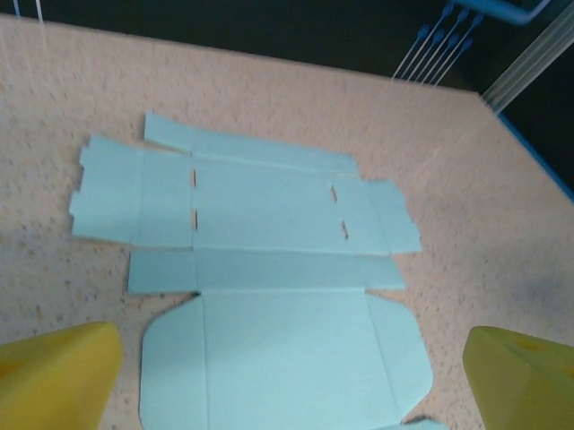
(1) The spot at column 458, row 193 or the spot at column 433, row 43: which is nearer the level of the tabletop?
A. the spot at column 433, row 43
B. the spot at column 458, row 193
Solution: B. the spot at column 458, row 193
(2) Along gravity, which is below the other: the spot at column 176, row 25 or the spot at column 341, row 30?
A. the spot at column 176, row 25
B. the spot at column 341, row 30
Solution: A. the spot at column 176, row 25
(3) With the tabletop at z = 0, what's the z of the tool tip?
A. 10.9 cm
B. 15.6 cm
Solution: B. 15.6 cm
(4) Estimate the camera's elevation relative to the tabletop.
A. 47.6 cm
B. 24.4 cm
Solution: B. 24.4 cm
